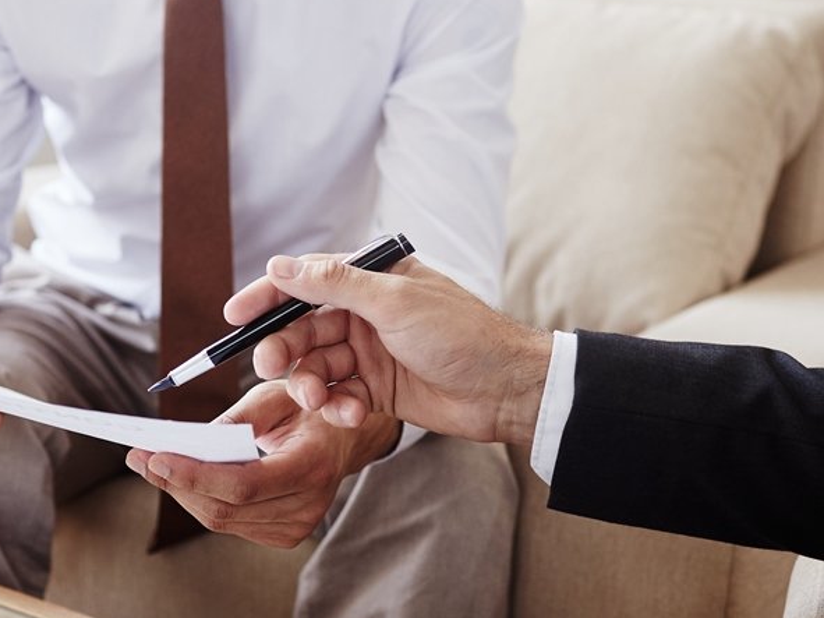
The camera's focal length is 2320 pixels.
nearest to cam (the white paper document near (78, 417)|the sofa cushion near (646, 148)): white paper document
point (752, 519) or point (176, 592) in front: point (752, 519)
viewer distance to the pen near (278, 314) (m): 1.21
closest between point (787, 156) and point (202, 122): point (202, 122)
